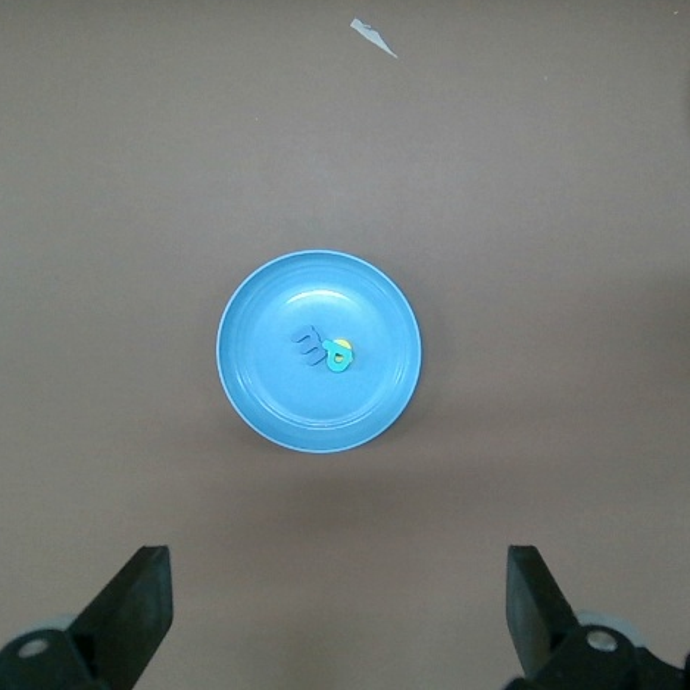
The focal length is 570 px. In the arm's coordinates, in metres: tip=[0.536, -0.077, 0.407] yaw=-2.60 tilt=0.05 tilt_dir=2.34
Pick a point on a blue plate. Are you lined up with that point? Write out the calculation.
Blue plate: at (318, 345)
Where the gripper would land: (362, 352)
Gap right in the picture ≈ -0.044 m
Gap up in the picture ≈ 0.008 m
Picture right, in the arm's axes = (cos(yaw), sin(yaw)) = (cos(-2.60), sin(-2.60)) = (-0.857, -0.516)
Picture up, in the arm's axes = (-sin(yaw), cos(yaw)) = (0.516, -0.857)
Move = gap right × picture right + gap up × picture up = -0.044 × (-0.857, -0.516) + 0.008 × (0.516, -0.857) = (0.042, 0.016) m
New position = tip + move = (0.536, -0.077) + (0.042, 0.016) = (0.578, -0.061) m
Length of the move = √(0.042² + 0.016²) = 0.045 m
Lined up (within 0.02 m)? 0.045 ≥ 0.02, so no
